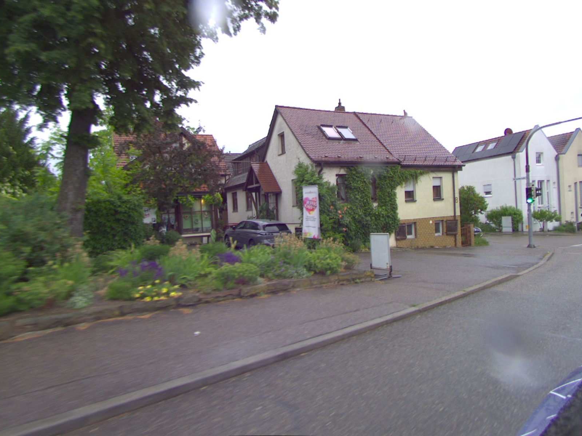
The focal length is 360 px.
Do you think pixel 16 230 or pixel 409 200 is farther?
pixel 409 200

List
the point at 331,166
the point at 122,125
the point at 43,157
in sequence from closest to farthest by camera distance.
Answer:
the point at 122,125 → the point at 43,157 → the point at 331,166

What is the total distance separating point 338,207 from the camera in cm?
1664

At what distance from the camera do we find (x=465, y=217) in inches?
914

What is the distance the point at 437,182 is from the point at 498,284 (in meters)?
12.4

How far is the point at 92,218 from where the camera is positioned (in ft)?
37.1

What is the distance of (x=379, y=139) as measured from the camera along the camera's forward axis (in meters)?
19.5

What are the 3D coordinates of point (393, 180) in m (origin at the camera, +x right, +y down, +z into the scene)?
(5.03, -1.78, 18.00)

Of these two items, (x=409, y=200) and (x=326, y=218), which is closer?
(x=326, y=218)

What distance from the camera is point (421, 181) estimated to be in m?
19.3

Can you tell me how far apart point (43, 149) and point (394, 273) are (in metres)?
11.4

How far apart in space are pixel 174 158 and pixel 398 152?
38.2 feet

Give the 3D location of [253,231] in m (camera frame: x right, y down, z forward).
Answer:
(-1.64, 0.56, 15.59)

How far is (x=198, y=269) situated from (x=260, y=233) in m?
8.66

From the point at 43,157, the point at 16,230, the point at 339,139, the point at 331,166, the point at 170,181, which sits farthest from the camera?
the point at 339,139

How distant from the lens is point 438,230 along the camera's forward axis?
2008 cm

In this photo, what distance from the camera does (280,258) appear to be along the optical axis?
303 inches

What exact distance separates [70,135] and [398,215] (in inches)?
578

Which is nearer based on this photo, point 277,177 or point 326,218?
point 326,218

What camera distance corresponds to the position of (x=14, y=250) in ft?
18.0

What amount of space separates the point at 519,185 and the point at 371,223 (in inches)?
1055

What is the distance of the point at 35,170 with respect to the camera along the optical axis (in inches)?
424

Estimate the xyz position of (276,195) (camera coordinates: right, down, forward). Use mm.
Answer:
(-783, -1213, 20019)
